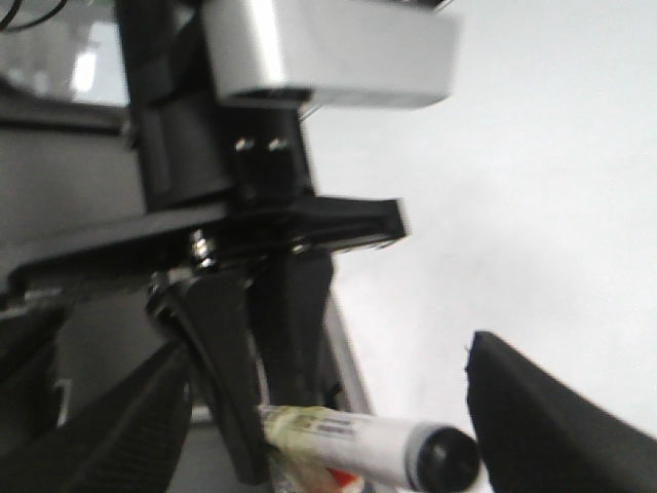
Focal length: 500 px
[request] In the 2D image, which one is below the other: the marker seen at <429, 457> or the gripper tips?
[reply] The marker seen at <429, 457>
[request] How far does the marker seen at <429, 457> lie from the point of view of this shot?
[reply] 103 mm
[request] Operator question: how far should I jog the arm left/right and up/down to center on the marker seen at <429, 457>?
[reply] Right by 19 mm, down by 7 mm
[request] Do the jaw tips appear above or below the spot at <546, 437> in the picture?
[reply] Above
